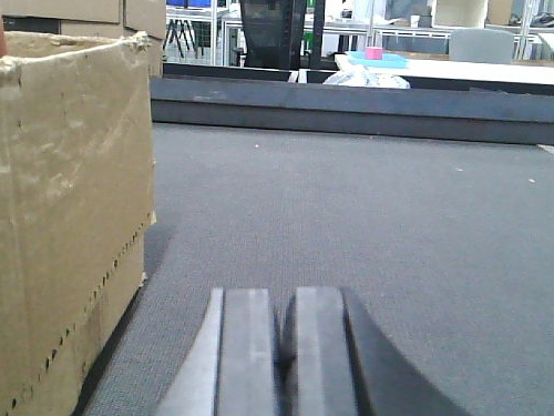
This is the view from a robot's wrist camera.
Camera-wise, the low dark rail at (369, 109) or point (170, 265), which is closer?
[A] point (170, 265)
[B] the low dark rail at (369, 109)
[A]
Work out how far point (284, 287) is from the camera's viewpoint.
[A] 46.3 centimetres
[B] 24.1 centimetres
[A]
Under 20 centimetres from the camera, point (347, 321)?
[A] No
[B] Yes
[B]
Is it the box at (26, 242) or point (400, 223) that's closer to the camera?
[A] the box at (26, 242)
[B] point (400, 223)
[A]
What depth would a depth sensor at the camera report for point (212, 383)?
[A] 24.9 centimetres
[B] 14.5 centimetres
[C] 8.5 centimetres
[C]
